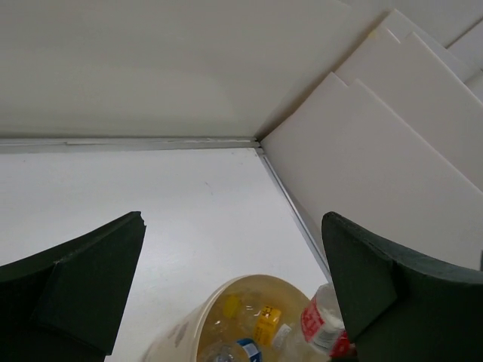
Distance, please: fingertips to the bottle seen at (242, 351).
(A) 34.5 centimetres
(B) 21.7 centimetres
(C) 13.6 centimetres
(D) 54.8 centimetres
Answer: A
